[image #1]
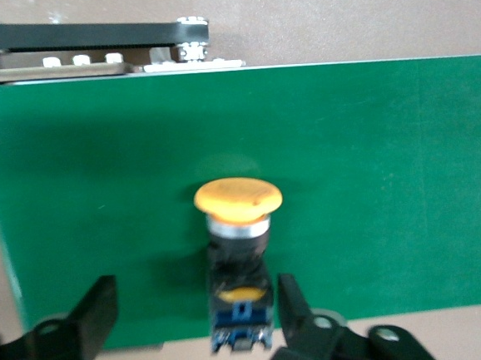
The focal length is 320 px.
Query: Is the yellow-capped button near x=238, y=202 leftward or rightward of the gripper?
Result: Right.
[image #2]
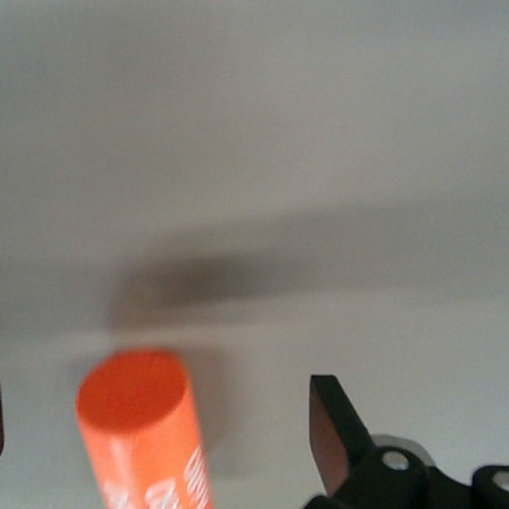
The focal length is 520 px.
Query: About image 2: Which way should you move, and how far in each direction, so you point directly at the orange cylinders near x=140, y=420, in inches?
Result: 0.3 inches to the left, 1.0 inches down.
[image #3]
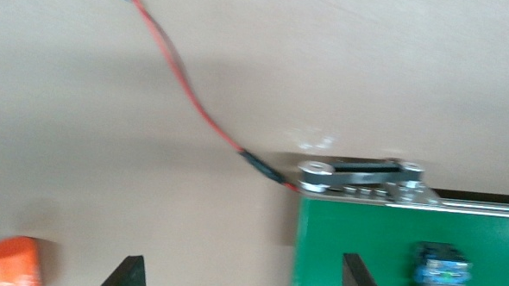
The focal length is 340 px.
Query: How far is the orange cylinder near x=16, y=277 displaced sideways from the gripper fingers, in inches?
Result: 10.8 inches to the left.
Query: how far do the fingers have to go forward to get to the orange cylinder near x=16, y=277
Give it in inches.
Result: 8.0 inches.
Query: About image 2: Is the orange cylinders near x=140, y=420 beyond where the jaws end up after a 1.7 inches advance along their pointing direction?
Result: No.
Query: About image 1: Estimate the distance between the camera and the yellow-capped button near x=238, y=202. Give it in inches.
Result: 5.7 inches.
